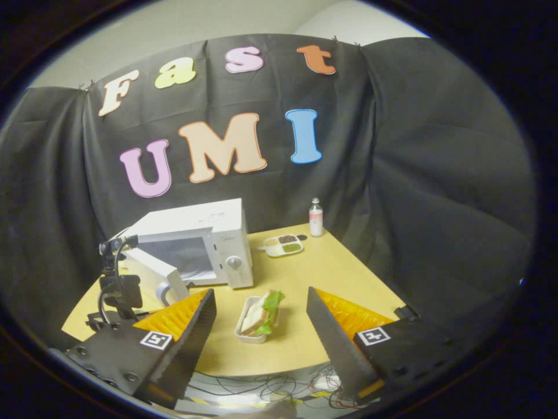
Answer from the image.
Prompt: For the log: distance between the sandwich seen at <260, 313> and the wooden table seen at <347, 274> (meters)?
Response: 0.360

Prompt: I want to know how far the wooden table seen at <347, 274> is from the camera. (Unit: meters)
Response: 0.571

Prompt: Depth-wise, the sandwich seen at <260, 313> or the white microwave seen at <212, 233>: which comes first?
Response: sandwich

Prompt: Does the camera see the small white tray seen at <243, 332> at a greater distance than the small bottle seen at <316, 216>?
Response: no

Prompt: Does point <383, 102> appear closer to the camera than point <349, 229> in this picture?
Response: yes

